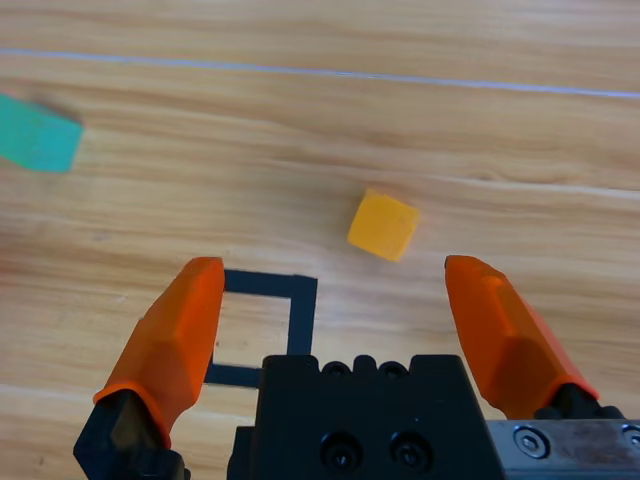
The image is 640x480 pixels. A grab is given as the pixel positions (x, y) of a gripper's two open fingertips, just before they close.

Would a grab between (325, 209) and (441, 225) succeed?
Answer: Yes

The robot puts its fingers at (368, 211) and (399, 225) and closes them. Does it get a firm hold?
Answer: No

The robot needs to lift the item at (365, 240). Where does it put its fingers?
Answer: [[341, 207], [419, 240]]

